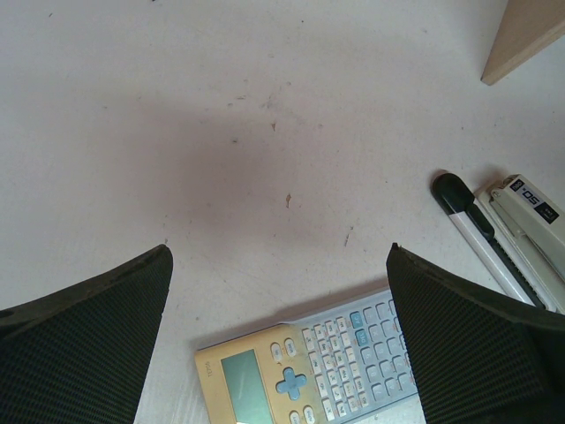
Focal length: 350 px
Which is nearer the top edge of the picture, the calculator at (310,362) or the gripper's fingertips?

The gripper's fingertips.

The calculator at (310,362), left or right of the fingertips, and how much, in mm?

21 millimeters to the right.

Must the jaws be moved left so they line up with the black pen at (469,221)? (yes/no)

No.

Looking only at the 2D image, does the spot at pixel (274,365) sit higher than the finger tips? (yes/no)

No.

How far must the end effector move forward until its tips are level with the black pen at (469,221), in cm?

9.4 centimeters.

